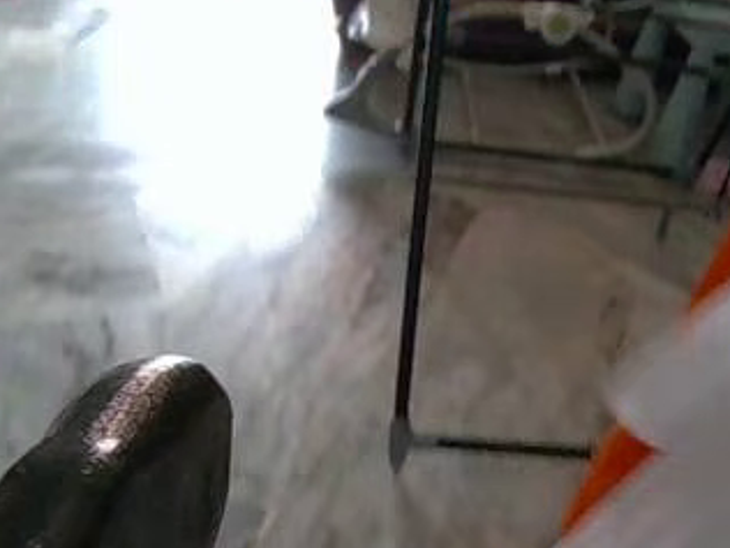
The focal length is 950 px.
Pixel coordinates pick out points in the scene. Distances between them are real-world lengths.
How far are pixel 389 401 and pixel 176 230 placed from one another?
0.474 m

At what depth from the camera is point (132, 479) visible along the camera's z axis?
3.01 inches

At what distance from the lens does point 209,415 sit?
9.6 centimetres

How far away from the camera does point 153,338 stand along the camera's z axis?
1262 mm

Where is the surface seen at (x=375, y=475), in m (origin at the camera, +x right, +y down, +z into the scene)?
(0.014, 0.237, 1.096)

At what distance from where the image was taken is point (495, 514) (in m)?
1.048

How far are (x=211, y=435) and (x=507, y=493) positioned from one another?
1023 mm

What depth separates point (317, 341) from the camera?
1294 mm

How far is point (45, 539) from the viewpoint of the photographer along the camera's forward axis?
6.7 cm

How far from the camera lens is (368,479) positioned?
108.8 centimetres

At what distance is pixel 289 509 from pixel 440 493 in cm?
17.5

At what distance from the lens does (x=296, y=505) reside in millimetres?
1045

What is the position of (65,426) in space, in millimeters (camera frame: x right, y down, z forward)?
(-26, 14, 85)

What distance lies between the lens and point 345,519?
103.5 centimetres

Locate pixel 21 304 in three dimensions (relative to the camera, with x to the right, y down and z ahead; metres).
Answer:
(-0.444, 0.042, 1.293)
